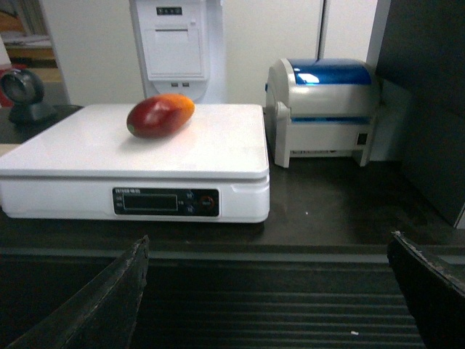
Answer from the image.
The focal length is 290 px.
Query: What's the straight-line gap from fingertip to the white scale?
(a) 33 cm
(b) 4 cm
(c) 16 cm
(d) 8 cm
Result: a
